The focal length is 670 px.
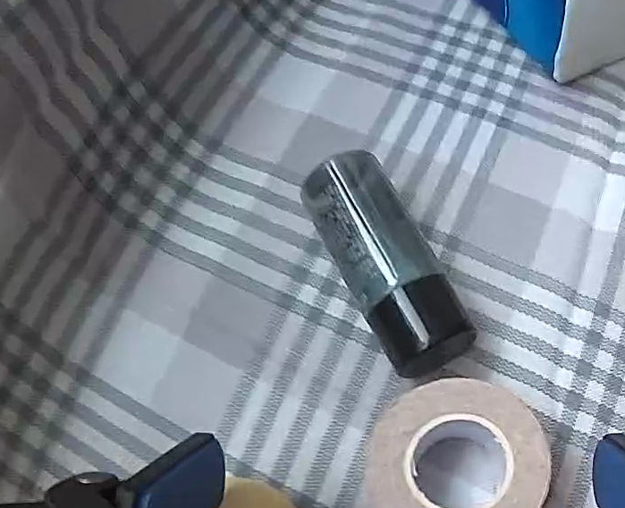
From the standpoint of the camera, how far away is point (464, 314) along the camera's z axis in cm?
18.2

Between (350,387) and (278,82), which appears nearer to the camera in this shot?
(350,387)

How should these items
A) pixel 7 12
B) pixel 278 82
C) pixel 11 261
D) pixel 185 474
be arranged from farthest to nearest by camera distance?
1. pixel 278 82
2. pixel 11 261
3. pixel 7 12
4. pixel 185 474

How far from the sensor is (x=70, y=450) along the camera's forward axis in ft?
0.65

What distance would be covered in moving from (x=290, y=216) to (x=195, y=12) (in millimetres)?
87

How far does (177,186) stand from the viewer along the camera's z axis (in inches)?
9.25

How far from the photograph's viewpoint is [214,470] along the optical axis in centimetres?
13.1

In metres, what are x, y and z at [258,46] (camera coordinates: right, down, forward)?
(-0.023, -0.082, 0.258)

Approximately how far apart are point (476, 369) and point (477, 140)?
8.4 cm

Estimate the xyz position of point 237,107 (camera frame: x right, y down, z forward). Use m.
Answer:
(-0.029, -0.055, 0.249)

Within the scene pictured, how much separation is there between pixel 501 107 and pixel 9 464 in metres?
0.21

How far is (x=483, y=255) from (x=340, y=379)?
6.1 centimetres

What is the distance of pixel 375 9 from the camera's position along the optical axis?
268mm

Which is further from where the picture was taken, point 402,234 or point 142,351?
point 142,351

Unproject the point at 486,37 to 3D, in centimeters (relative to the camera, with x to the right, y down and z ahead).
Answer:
(6.8, -8.8, 25.3)

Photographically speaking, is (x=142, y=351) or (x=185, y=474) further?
(x=142, y=351)

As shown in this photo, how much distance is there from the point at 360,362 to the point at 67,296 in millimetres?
99

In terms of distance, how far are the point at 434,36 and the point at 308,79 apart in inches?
2.10

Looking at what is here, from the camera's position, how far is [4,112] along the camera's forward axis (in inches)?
7.11

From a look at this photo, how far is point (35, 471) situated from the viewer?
0.20 metres

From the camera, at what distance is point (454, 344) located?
18.4 cm

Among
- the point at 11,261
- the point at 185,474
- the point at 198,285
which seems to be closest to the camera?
the point at 185,474

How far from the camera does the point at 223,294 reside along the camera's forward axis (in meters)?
0.22
